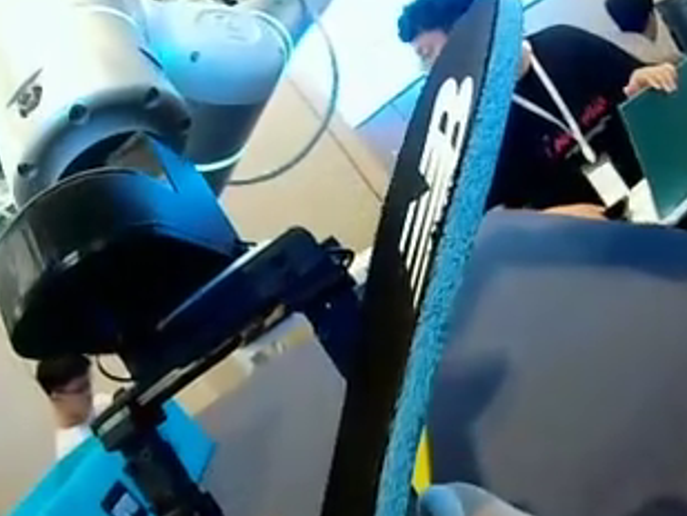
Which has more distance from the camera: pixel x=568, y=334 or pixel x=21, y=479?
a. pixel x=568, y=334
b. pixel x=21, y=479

b

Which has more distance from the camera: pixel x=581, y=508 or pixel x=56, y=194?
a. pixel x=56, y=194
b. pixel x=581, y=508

b

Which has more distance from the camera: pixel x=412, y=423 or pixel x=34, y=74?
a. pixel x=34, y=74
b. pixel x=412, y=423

a

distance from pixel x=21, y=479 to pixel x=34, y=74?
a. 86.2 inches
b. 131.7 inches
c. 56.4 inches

a

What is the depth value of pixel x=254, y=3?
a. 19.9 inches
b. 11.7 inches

a

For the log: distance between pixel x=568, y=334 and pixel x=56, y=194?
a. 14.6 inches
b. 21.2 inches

a

